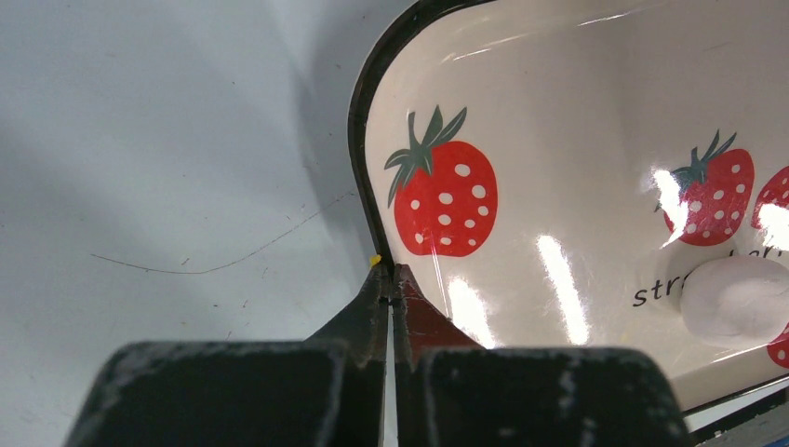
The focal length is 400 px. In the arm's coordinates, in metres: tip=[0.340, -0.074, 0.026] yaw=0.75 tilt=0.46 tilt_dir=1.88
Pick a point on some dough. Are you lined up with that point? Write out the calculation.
Dough: at (735, 292)
Going straight down, the gripper lands at: (386, 255)
Error right in the image ~ 0.167 m
Error up in the image ~ -0.032 m
Image right, in the arm's axes = (cos(yaw), sin(yaw)) = (cos(0.75), sin(0.75)) = (0.732, 0.682)
Image up, in the arm's axes = (-sin(yaw), cos(yaw)) = (-0.682, 0.732)
Move = error right * image right + error up * image up = 0.167 * (0.732, 0.682) + (-0.032) * (-0.682, 0.732) = (0.144, 0.090) m
Goal = tip + move = (0.340, -0.074) + (0.144, 0.090) = (0.484, 0.016) m
Length of the move = sqrt(0.144**2 + 0.090**2) = 0.170 m
Lined up (within 0.02 m)? 0.170 >= 0.02, so no
